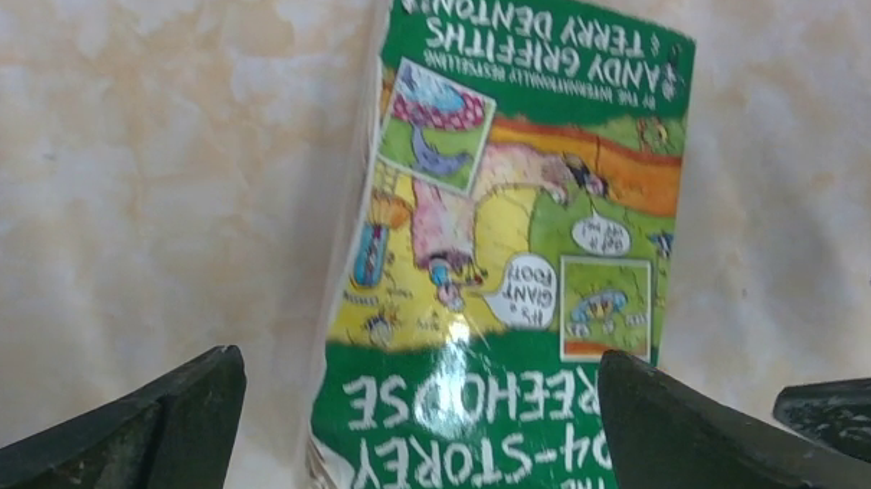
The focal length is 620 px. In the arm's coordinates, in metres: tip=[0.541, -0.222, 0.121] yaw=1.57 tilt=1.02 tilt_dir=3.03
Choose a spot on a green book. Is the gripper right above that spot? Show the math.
Green book: pixel (506, 268)
Going straight down, the gripper lands at: (383, 368)
Error right in the image: about 0.044 m
Error up in the image: about 0.036 m
Image right, in the arm's axes = (cos(yaw), sin(yaw)) = (cos(1.57), sin(1.57)) = (0.001, 1.000)
Image up, in the arm's axes = (-sin(yaw), cos(yaw)) = (-1.000, 0.001)
Move = error right * image right + error up * image up = 0.044 * (0.001, 1.000) + 0.036 * (-1.000, 0.001) = (-0.036, 0.044) m
Goal = tip + move = (0.541, -0.222) + (-0.036, 0.044) = (0.505, -0.178) m
Distance to move = sqrt((-0.036)^2 + 0.044^2) = 0.057 m
Lined up (within 0.02 m)? 0.057 >= 0.02, so no
